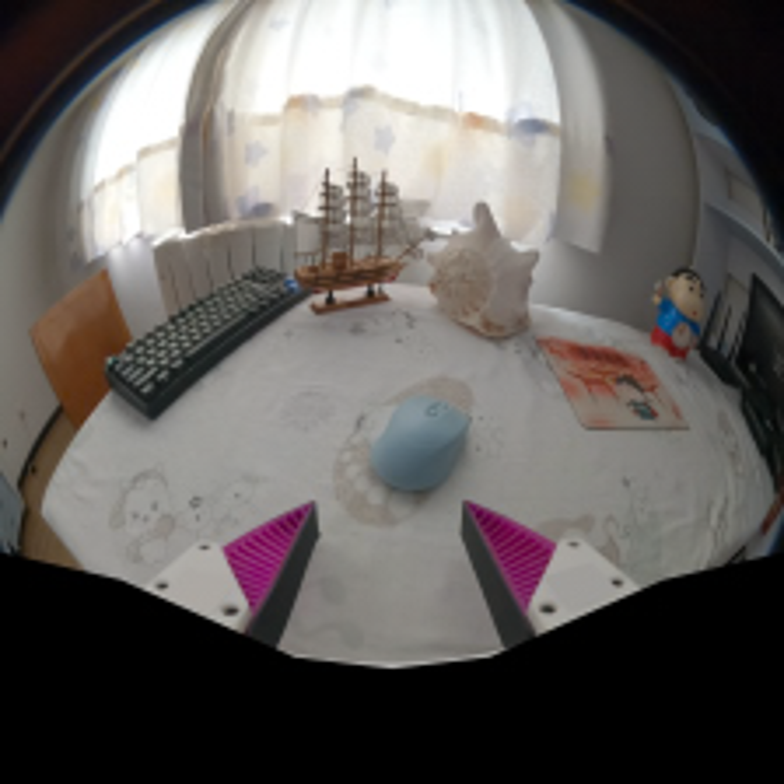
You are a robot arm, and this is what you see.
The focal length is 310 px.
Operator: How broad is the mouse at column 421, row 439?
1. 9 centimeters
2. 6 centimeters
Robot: 2. 6 centimeters
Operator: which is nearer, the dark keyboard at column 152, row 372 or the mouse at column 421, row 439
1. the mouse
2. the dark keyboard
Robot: 1. the mouse
